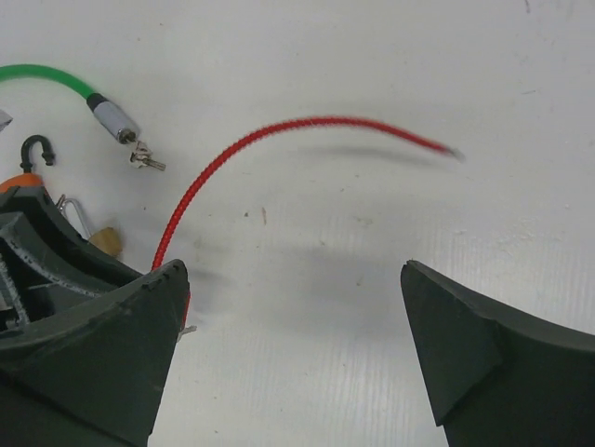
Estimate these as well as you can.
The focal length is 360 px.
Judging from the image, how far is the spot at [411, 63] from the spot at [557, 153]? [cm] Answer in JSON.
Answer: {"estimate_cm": 13.0}
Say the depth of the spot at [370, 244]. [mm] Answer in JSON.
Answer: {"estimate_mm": 293}
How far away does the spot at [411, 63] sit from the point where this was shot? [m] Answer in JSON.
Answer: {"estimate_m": 0.294}
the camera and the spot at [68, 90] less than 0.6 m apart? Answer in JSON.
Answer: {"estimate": true}
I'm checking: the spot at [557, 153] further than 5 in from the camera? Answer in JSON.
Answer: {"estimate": true}
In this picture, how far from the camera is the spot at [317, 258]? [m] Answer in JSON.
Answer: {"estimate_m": 0.302}
